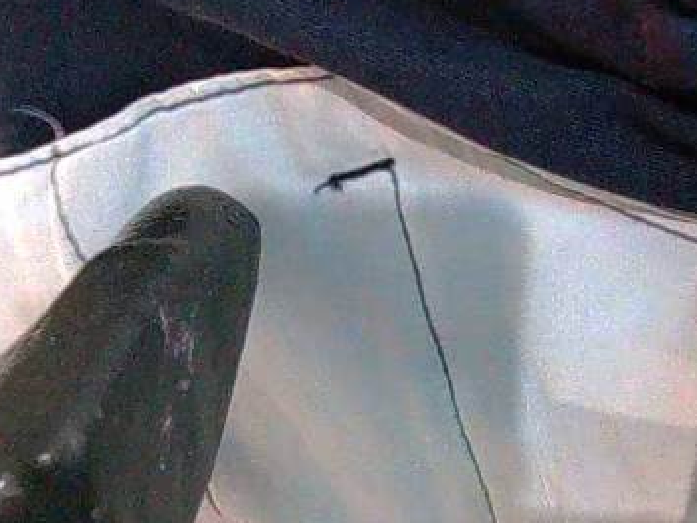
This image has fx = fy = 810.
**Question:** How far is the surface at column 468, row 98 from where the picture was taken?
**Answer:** 9.0 cm

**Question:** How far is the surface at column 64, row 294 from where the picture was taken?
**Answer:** 7.7 cm

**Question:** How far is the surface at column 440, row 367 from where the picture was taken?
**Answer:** 12.1 cm

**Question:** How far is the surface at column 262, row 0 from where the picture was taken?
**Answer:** 9.1 cm

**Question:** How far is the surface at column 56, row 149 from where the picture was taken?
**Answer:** 11.2 cm

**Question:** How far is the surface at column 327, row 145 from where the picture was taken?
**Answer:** 10.8 cm

